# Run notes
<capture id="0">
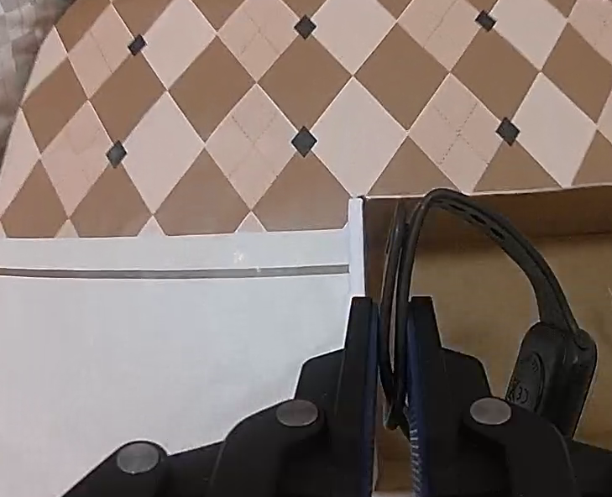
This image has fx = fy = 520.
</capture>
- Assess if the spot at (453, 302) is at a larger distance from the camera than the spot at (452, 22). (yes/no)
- No
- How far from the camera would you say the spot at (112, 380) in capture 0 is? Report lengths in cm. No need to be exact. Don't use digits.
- Twenty-eight centimetres
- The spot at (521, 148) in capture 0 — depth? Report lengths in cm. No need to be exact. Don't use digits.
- Twenty-eight centimetres
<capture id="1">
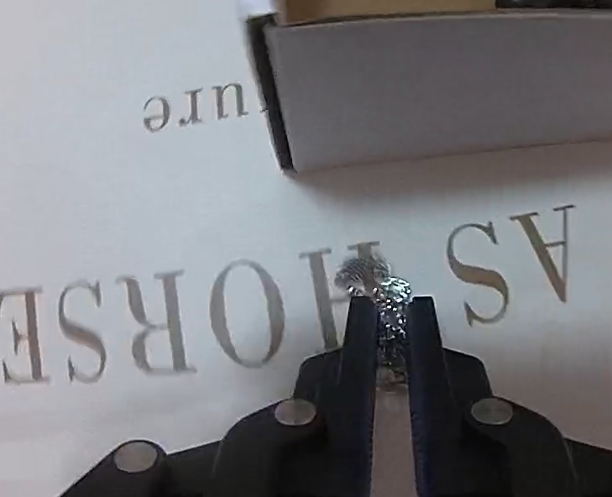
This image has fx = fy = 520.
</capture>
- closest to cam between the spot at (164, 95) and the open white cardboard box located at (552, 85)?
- The open white cardboard box located at (552, 85)
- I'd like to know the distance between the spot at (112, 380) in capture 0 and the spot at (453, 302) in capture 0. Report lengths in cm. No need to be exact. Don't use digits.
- Nineteen centimetres
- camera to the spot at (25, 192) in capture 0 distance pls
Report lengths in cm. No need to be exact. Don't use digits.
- Thirty-one centimetres
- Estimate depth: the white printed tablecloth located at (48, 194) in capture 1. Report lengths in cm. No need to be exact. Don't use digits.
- Fifteen centimetres
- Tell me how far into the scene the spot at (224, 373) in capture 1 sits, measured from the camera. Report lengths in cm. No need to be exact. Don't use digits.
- Fourteen centimetres
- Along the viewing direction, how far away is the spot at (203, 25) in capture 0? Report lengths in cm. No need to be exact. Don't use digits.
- Thirty-three centimetres
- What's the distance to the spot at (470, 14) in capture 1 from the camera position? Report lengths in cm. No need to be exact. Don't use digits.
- Eight centimetres
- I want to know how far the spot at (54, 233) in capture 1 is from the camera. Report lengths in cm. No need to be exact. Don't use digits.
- Fifteen centimetres
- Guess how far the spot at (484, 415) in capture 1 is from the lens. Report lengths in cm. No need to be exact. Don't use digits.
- Eight centimetres
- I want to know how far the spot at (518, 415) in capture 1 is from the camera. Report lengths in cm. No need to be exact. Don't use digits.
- Eight centimetres
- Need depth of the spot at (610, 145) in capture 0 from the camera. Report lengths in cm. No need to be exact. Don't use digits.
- Twenty-seven centimetres
